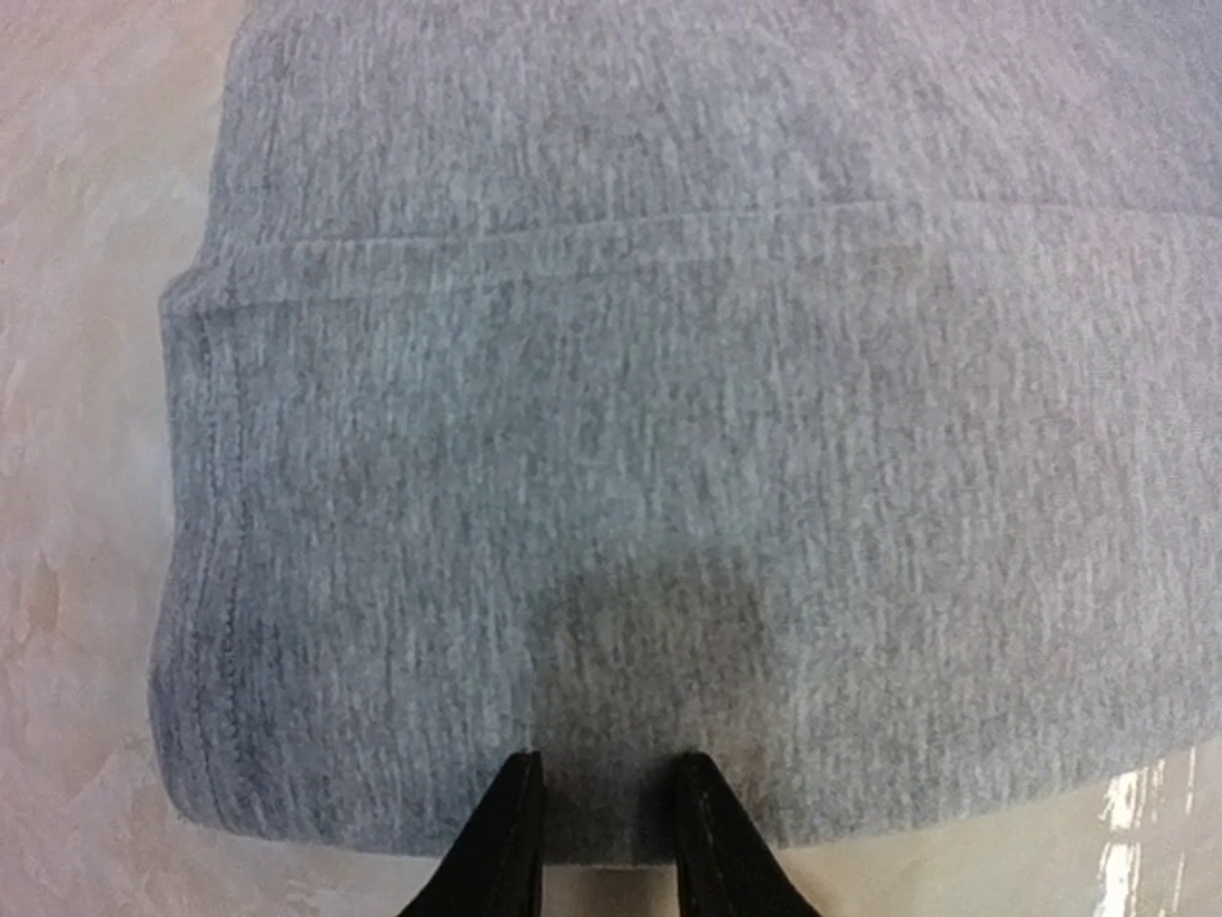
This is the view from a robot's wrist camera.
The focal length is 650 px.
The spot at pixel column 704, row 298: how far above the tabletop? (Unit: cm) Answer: 0.0
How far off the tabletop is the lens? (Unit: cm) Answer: 10.3
